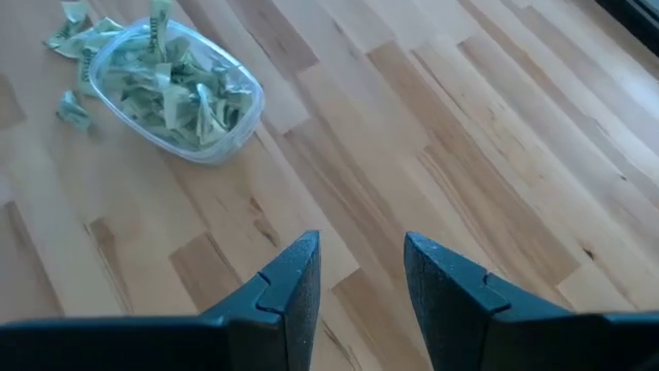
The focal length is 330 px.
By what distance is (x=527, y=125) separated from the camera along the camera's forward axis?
33.9 cm

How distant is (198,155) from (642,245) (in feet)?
1.317

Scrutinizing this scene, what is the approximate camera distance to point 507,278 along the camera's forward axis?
293mm

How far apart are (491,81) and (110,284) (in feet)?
1.336

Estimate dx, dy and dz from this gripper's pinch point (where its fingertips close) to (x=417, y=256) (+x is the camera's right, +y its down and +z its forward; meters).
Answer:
(0.012, 0.001, -0.018)

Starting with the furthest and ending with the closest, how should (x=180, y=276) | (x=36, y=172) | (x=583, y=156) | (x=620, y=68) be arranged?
(x=620, y=68)
(x=583, y=156)
(x=36, y=172)
(x=180, y=276)

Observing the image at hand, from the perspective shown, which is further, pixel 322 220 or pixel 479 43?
pixel 479 43

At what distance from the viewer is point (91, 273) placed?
27.7 cm

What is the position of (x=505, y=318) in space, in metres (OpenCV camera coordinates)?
(0.028, 0.022, 0.056)

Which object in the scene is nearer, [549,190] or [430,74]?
[549,190]

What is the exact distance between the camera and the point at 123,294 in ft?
0.896

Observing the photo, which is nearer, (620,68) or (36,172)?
(36,172)

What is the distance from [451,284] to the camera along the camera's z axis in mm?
72

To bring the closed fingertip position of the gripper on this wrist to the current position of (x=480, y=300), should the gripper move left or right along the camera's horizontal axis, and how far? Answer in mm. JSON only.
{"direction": "right", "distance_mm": 17}

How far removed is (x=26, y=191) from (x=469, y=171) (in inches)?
15.89

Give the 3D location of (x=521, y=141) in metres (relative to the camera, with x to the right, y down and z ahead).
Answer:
(0.186, -0.044, 0.333)

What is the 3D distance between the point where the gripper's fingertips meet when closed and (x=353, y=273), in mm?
187

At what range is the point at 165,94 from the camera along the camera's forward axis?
0.266 m

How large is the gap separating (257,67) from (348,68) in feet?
0.306

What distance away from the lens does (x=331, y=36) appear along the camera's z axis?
0.359 metres

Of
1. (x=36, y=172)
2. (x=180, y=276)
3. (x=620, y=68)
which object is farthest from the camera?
(x=620, y=68)

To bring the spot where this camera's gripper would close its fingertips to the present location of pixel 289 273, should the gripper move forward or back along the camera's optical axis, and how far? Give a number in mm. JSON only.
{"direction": "back", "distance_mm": 33}

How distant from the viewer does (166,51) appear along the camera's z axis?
292 millimetres

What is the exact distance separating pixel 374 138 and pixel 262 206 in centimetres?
12.4

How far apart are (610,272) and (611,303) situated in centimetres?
2.7

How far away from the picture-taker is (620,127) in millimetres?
343

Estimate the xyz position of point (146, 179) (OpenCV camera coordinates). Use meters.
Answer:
(-0.171, -0.005, 0.302)
